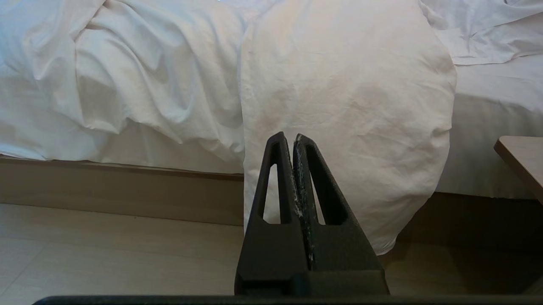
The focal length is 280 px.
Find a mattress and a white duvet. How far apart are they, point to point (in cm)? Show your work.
Mattress: pixel (498, 98), depth ≈ 48.2 cm
White duvet: pixel (161, 83), depth ≈ 49.6 cm
Gap across the image ≈ 60.5 cm
Depth gap = 49.6 - 48.2 = 1.4 cm
Distance = sqrt(gap across the image^2 + depth gap^2) = sqrt(60.5^2 + 1.4^2) = 60.5 cm
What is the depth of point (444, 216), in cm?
74.6
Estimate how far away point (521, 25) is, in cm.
51.8
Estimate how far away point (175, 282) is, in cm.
76.8
